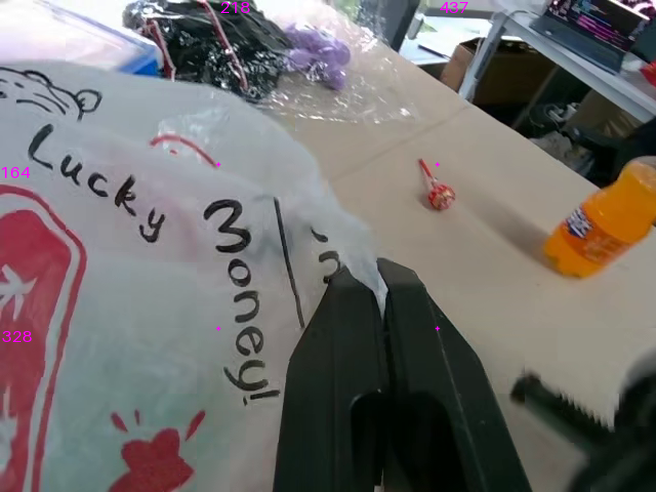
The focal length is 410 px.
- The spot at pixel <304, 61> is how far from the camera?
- 46.7 centimetres
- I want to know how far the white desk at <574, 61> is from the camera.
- 112.3 centimetres
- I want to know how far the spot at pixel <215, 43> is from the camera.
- 40.1 centimetres
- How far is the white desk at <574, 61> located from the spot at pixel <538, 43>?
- 12.1 centimetres
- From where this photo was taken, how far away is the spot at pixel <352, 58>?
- 54.6 centimetres
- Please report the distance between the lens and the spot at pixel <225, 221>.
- 10.6 centimetres
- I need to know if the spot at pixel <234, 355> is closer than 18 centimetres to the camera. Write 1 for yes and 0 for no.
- 1
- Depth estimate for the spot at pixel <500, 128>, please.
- 57.8 centimetres
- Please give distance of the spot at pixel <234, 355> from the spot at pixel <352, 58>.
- 53.0 centimetres
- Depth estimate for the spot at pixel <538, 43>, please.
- 117.8 centimetres
